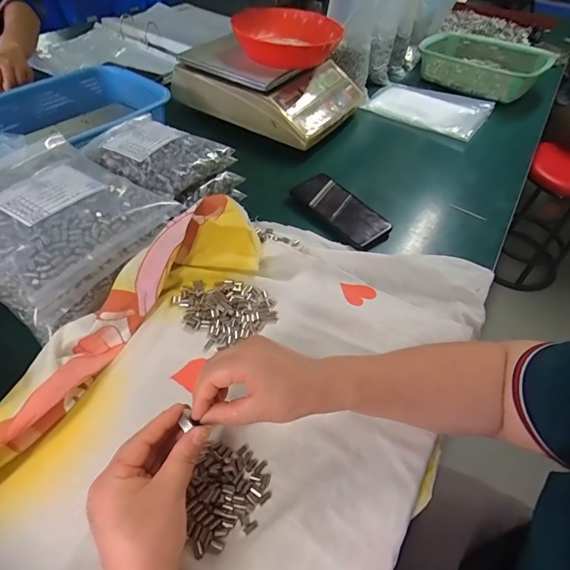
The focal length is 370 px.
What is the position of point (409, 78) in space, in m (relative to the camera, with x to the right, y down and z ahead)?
(0.333, -0.550, 0.998)

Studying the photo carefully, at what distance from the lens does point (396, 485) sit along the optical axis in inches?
13.33

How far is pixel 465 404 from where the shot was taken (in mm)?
337

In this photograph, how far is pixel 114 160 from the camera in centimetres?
49.3

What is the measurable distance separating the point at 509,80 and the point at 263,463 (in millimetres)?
973

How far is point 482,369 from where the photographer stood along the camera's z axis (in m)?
0.352

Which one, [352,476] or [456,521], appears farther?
[456,521]

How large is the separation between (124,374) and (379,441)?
0.885 feet

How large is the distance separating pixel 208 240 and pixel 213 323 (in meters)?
0.111

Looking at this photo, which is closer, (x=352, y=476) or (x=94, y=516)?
(x=94, y=516)

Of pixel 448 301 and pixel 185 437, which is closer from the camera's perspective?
pixel 185 437

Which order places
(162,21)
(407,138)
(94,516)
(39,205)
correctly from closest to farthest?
(94,516), (39,205), (407,138), (162,21)

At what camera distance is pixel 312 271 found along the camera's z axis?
507 mm

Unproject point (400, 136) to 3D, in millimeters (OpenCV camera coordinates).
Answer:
(250, -320, 807)

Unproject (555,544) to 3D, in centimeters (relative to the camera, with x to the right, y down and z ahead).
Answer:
(16.1, 15.4, 22.3)

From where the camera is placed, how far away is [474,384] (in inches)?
13.59

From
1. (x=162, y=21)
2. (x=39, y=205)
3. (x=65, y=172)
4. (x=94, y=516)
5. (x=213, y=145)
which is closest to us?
(x=94, y=516)

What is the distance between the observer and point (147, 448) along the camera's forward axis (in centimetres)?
27.8

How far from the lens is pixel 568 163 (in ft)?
3.946

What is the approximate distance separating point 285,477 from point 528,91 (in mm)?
994

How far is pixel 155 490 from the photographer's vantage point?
26.0 centimetres

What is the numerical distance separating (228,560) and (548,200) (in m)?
1.819

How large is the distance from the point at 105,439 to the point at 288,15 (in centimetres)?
82.4
